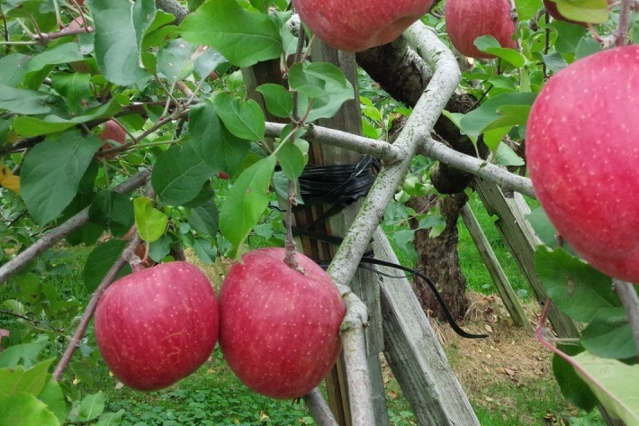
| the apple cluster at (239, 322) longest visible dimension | 159mm. |
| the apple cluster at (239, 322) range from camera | 513mm. |
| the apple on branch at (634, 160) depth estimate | 315mm. |
